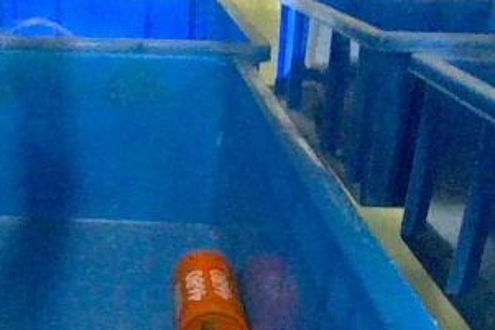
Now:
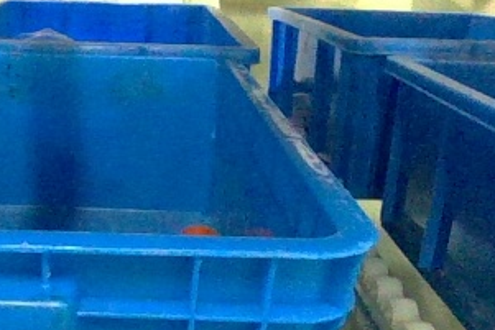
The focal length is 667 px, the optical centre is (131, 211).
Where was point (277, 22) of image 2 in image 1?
[285, 6]
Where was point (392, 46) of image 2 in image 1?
[416, 42]
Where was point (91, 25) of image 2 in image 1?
[86, 11]
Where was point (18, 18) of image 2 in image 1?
[9, 4]
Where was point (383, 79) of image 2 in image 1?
[407, 79]
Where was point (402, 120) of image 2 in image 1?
[427, 125]
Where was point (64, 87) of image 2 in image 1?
[54, 89]
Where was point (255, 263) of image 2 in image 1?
out of view
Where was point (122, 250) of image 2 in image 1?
out of view
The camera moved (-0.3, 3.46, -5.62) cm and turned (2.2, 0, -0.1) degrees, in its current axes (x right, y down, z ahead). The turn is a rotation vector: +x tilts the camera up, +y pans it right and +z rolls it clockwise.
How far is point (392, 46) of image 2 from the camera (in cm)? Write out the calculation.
In image 1: (416, 42)
Lens distortion: small
Without the rotation = (416, 42) rotated by (-2.2, 0, 0.1) degrees = (414, 69)
Disparity in y = 69 − 46 = 23 px
Pixels from centre = 69 − 211 = -142 px
Depth = (focal length × move down − pixels from centre × move ahead) ÷ disparity = (667 × 3.46 − (-142) × (-5.62)) ÷ 23 = (2307.82 − 798.04) ÷ 23 = 1509.78 ÷ 23 = 65.6 cm
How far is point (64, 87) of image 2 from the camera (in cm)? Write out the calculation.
In image 1: (54, 89)
Lens distortion: small
Without the rotation = (54, 89) rotated by (-2.2, 0, 0.1) degrees = (55, 115)
Disparity in y = 115 − 87 = 28 px
Pixels from centre = 115 − 211 = -96 px
Depth = (focal length × move down − pixels from centre × move ahead) ÷ disparity = (667 × 3.46 − (-96) × (-5.62)) ÷ 28 = (2307.82 − 539.52) ÷ 28 = 1768.3 ÷ 28 = 63.2 cm
